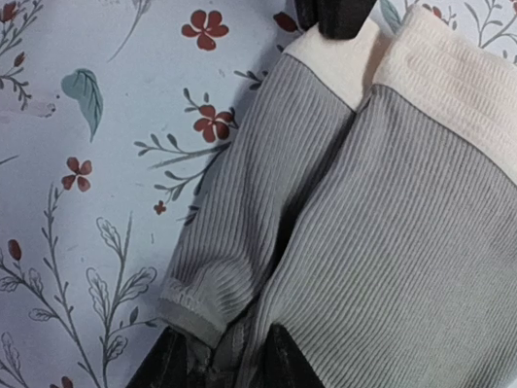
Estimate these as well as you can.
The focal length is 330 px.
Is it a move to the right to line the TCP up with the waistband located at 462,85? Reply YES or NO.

YES

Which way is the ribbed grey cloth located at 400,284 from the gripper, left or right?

Easy: right.

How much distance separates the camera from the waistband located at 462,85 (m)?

Depth: 0.090 m.

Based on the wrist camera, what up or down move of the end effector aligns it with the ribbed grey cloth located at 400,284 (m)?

Move 0.019 m up.

